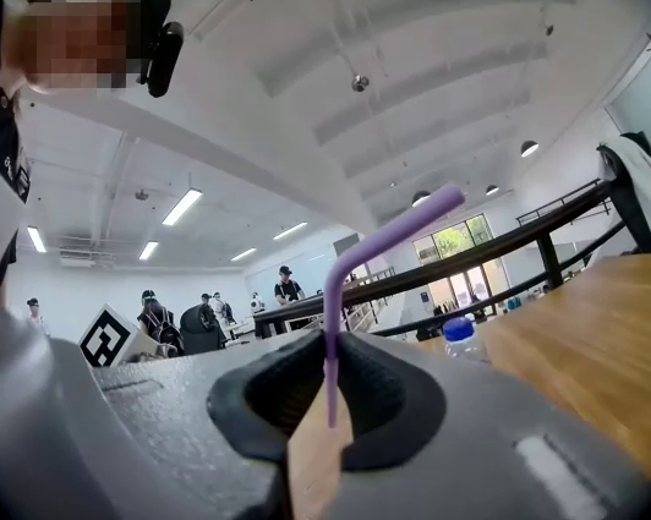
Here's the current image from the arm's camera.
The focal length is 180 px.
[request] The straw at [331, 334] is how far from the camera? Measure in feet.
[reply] 0.3 feet.
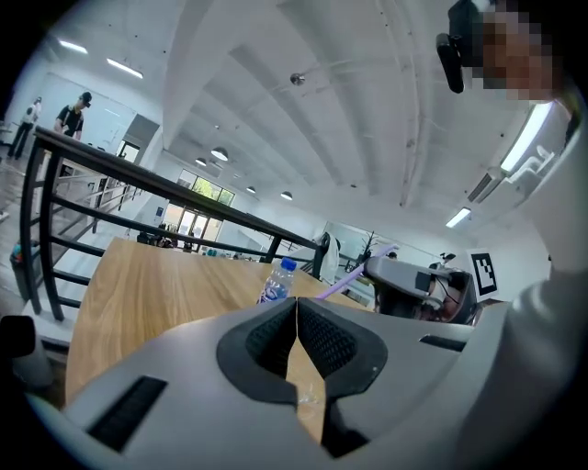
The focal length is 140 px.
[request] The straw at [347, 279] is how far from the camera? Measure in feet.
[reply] 0.5 feet.
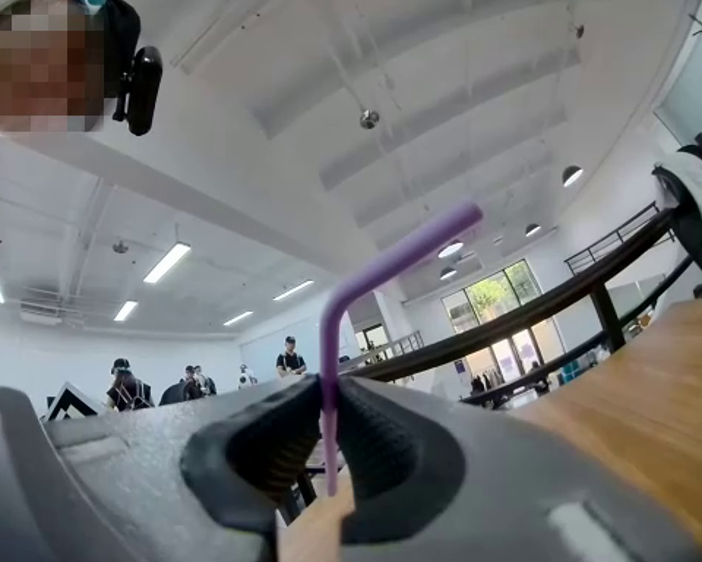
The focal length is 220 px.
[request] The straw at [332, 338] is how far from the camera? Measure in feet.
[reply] 0.3 feet.
